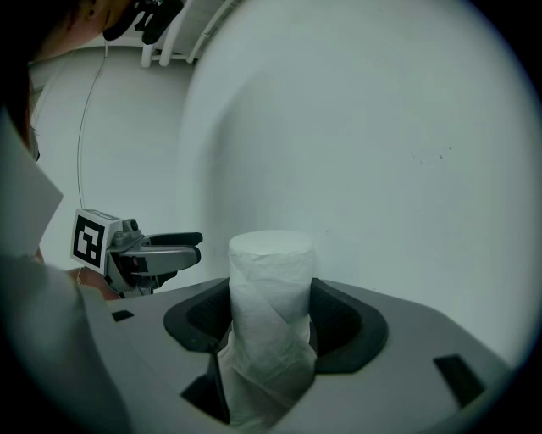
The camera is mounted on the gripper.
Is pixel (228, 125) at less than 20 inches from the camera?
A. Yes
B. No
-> A. Yes
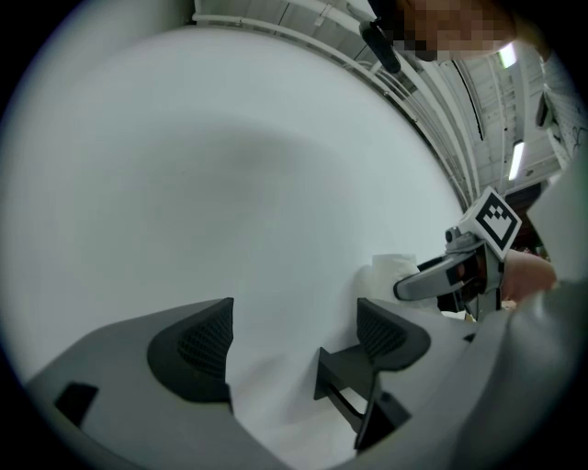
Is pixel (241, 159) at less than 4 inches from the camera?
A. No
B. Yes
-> A. No
